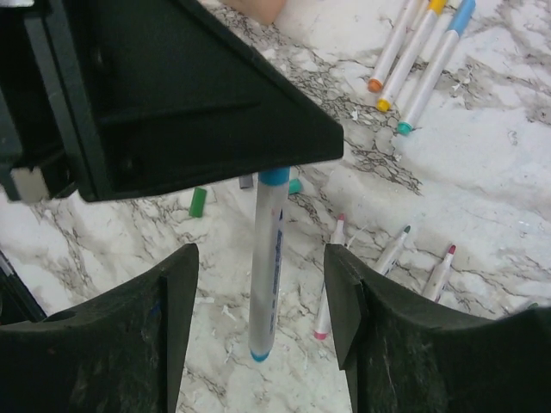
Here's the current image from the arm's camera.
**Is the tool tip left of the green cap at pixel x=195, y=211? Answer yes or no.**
No.

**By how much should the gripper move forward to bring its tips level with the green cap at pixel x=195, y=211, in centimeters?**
Estimated 14 centimeters.

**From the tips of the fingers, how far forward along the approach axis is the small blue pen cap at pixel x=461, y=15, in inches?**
Looks like 9 inches.

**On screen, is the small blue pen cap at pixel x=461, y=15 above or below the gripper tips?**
In the picture, the small blue pen cap at pixel x=461, y=15 is above the gripper tips.

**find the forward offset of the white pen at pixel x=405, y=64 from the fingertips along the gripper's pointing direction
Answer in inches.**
Roughly 8 inches.

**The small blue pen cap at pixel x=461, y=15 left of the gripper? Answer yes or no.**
No.

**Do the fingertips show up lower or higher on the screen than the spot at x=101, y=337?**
In the picture, the fingertips appear higher than the spot at x=101, y=337.

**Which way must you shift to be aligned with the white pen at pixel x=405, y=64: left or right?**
I'd say right.

